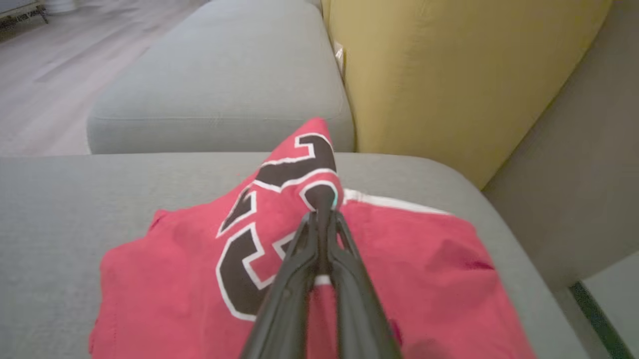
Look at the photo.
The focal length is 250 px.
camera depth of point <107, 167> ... 12.1 inches.
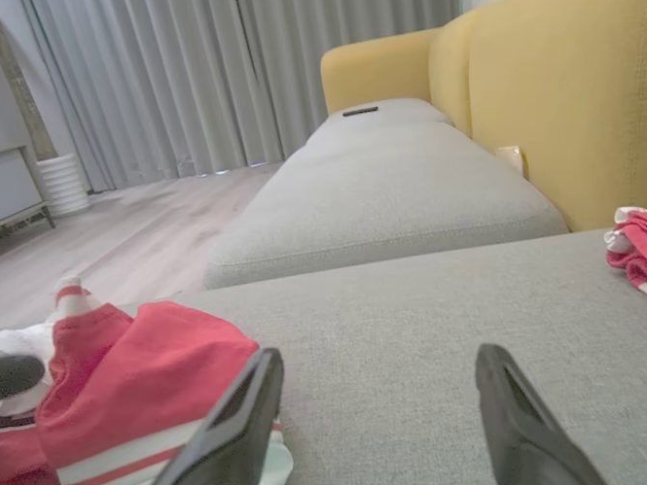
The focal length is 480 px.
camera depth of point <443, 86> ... 83.7 inches.
